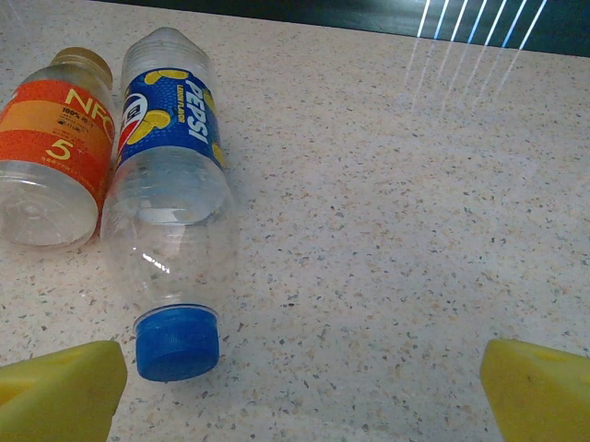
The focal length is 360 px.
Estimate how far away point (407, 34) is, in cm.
39.9
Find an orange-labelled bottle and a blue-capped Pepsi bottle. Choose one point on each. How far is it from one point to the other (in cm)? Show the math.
Orange-labelled bottle: pixel (50, 146), depth ≈ 17.4 cm
Blue-capped Pepsi bottle: pixel (171, 203), depth ≈ 15.6 cm
Gap in the image plane ≈ 7.1 cm
Depth gap = 17.4 − 15.6 = 1.8 cm
Total distance = √(gap in the image plane² + depth gap²) = √(7.1² + 1.8²) = 7.3 cm
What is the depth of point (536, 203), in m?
0.24
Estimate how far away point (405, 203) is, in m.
0.24
